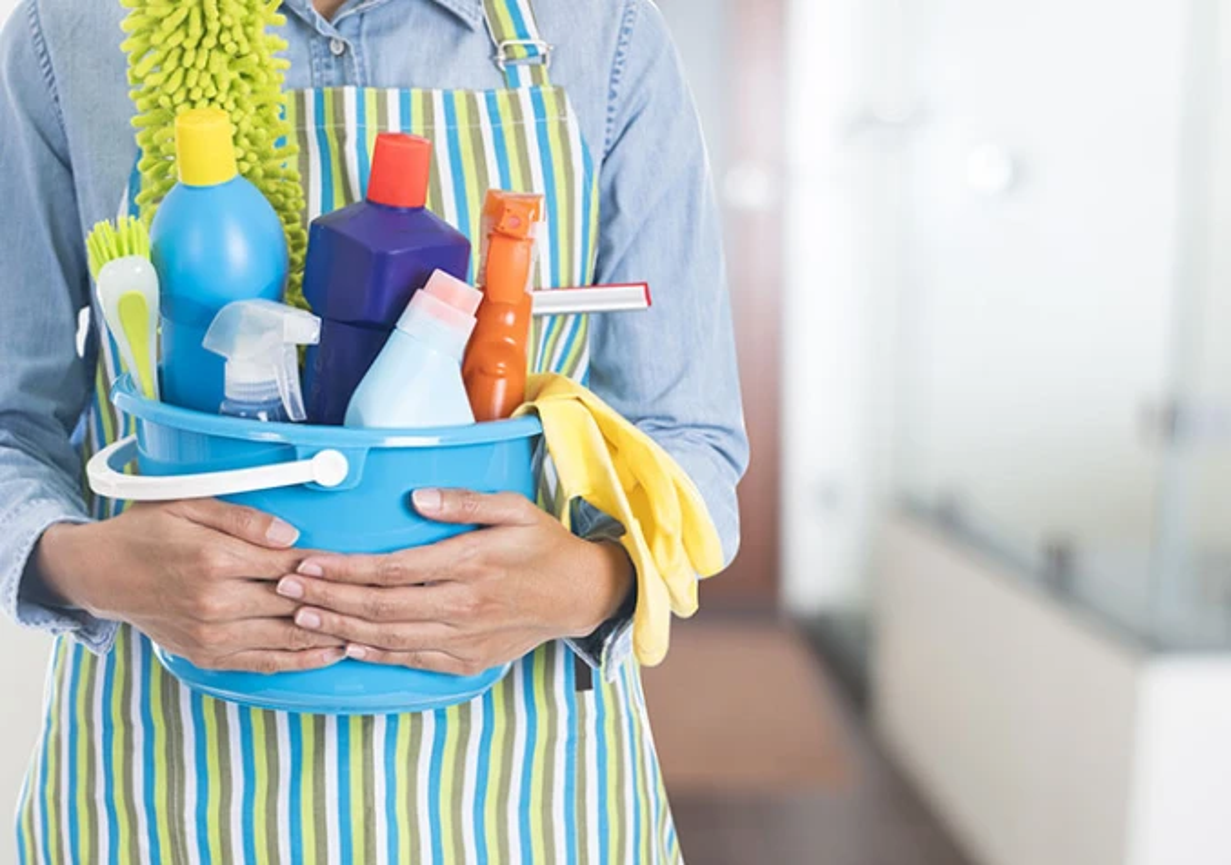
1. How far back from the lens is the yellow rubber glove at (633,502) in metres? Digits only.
1.38
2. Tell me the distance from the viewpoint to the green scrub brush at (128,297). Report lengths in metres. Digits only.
1.23
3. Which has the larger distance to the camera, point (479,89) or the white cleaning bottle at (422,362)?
point (479,89)
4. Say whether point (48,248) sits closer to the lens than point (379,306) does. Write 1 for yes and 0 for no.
0
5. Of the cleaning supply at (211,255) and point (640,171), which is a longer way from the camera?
point (640,171)
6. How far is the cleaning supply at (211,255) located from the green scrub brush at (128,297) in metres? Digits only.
0.06
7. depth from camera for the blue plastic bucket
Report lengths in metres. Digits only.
1.24
